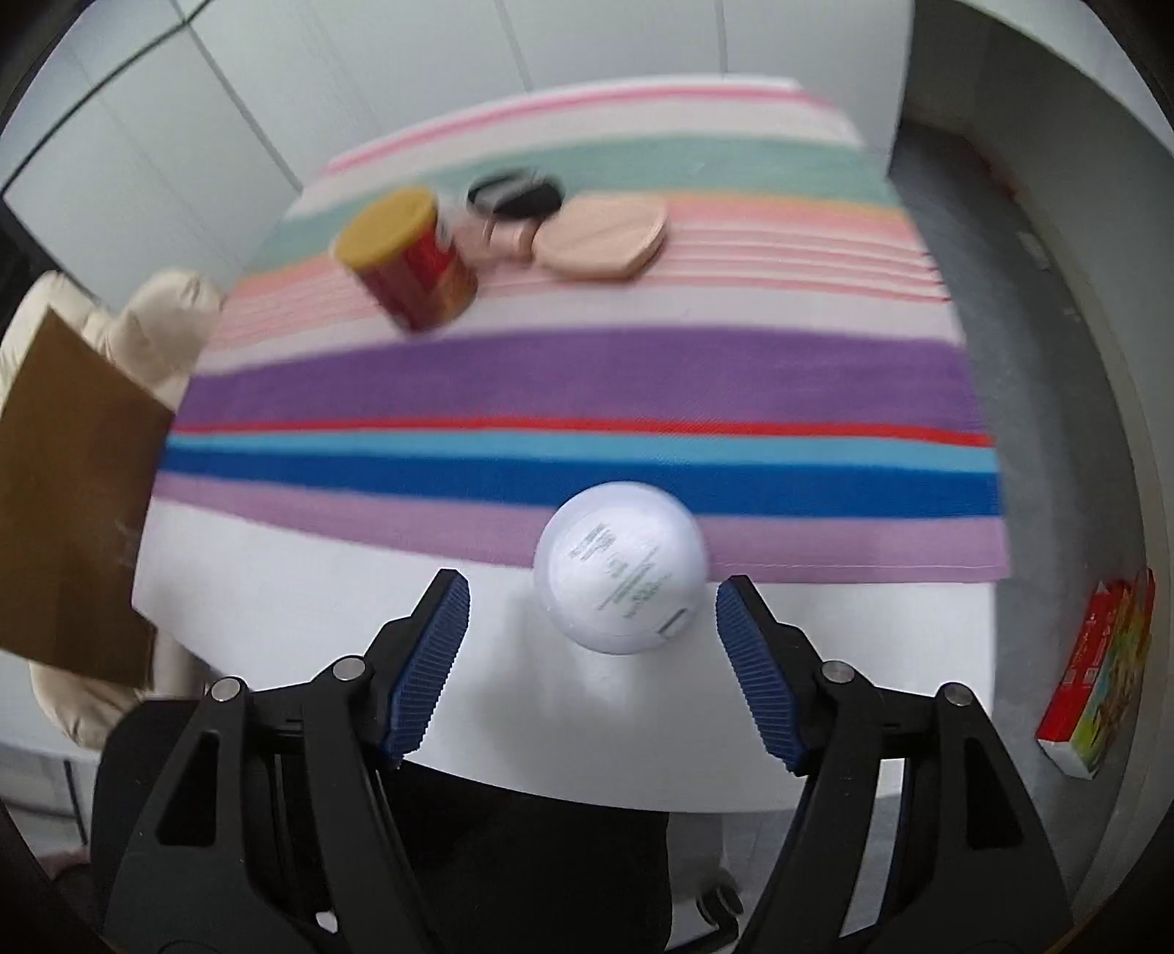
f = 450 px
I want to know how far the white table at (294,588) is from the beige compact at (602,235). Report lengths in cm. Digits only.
23.6
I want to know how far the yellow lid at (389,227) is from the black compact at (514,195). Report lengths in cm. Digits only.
7.0
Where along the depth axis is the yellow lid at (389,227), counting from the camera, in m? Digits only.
0.178
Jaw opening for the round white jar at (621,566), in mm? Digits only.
56
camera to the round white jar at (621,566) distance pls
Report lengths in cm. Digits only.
13.3
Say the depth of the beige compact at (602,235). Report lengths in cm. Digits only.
20.6
